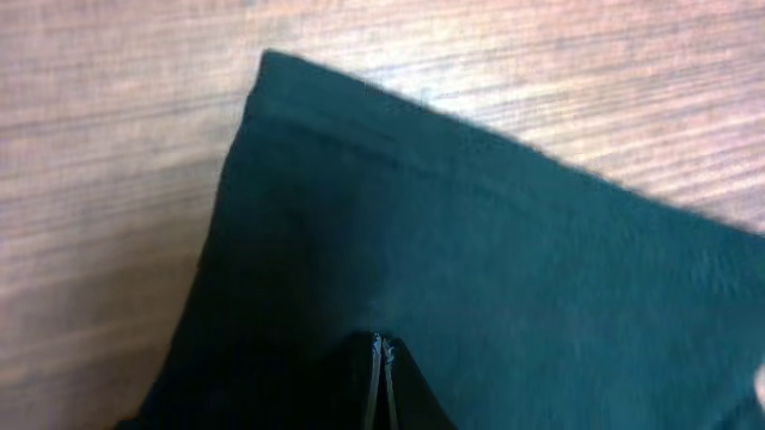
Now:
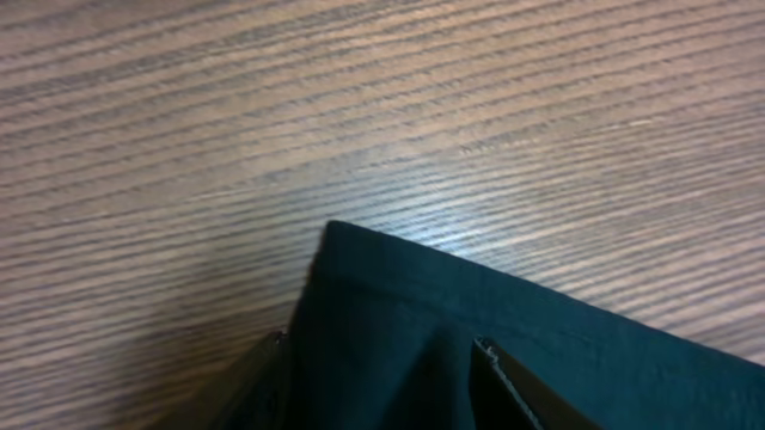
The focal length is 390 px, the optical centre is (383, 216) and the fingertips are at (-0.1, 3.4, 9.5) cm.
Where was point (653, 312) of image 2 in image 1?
[666, 175]
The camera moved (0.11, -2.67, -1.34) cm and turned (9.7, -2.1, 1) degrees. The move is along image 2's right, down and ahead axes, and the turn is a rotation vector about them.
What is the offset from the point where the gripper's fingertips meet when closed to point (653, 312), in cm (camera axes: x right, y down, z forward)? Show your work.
Same point in image 1: (666, 175)
Lens distortion: small
With the camera's turn undone = (666, 175) rotated by (-9.7, 2.1, -1) degrees = (687, 236)
Disparity in y = 236 - 312 = -76 px
Pixels from centre = 236 - 216 = 20 px
Depth = (focal length * move down - pixels from centre * move ahead) / disparity = (390 * (-2.67) - 20 * (-1.34)) / (-76) = (-1041.3 - (-26.8)) / (-76) = -1014.5 / (-76) = 13.3 cm
Right of the camera = (x - centre x) * depth / focal length = (653 - 383) * 13.3 / 390 = 9.2 cm
Down from the camera = (y - centre y) * depth / focal length = (312 - 216) * 13.3 / 390 = 3.3 cm
Offset = (right, down, depth) - fingertips = (9.2, 3.3, 13.3) - (-0.1, 3.4, 9.5) = (9.3, -0.1, 3.8) cm
Between the fingers? no
